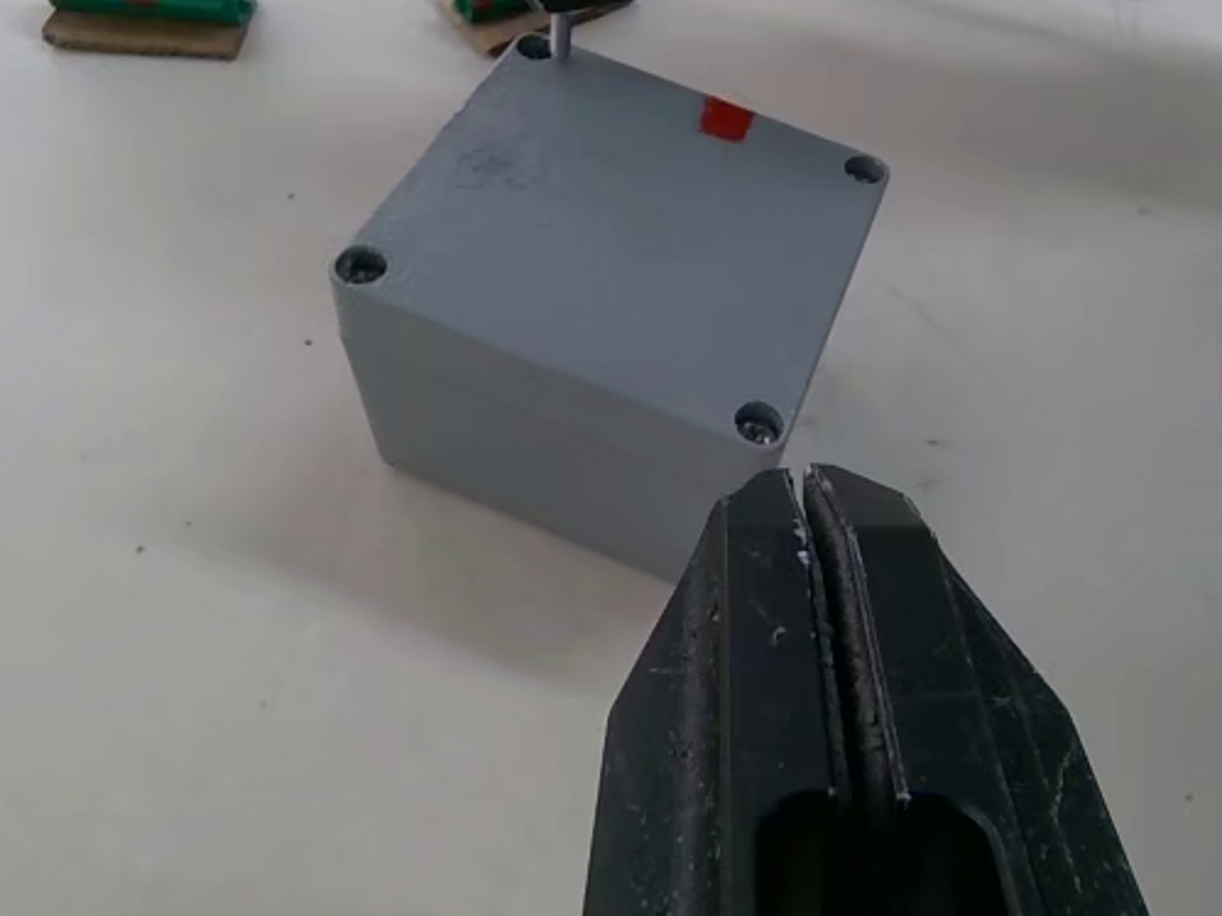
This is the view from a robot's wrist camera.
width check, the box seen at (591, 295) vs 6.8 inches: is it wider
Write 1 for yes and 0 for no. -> 0
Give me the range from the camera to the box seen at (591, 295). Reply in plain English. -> Relative to the camera, the box seen at (591, 295) sits at a depth of 148 millimeters.
